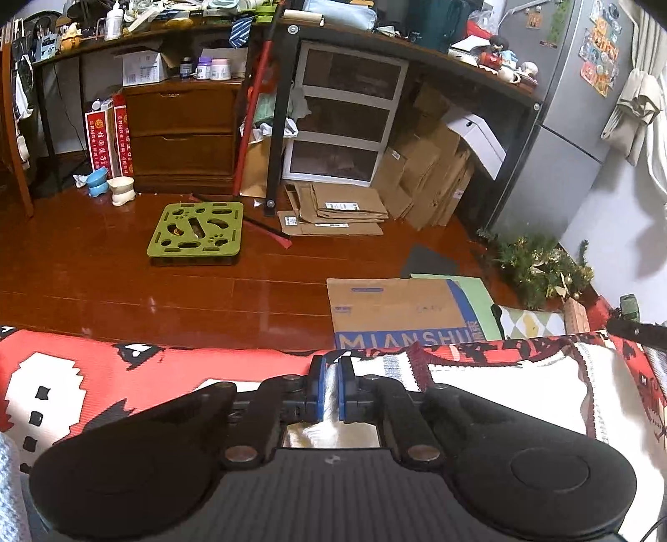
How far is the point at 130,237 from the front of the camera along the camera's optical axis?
935 millimetres

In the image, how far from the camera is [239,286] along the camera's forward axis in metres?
0.871

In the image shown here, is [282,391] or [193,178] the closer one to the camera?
[282,391]

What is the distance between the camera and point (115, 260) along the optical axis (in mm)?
853

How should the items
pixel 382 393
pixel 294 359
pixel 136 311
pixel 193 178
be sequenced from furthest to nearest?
pixel 193 178
pixel 136 311
pixel 294 359
pixel 382 393

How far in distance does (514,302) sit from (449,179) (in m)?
0.538

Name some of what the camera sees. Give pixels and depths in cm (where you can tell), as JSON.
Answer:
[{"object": "green perforated tray", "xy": [196, 229], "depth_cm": 93.0}, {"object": "cream garment", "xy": [500, 396]}, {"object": "flattened cardboard box", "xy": [396, 309], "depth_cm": 89.7}, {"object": "wooden floor", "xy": [125, 284], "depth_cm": 79.7}, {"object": "red patterned blanket", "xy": [104, 375], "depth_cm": 13.8}]

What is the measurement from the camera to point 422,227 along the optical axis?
1267mm

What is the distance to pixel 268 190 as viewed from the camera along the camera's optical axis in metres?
1.082

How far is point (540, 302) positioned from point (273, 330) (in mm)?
1014

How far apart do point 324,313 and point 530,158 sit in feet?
3.336

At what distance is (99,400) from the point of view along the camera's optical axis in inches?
5.01

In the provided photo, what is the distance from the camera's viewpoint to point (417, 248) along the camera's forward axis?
1.160 metres

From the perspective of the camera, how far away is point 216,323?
0.772 m

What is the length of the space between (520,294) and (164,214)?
1362mm

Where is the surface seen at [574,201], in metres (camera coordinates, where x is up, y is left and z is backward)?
(0.433, -1.165, -1.114)

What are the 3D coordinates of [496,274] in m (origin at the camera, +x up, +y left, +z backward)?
(0.066, -0.660, -1.134)

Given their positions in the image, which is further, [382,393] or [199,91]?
[199,91]
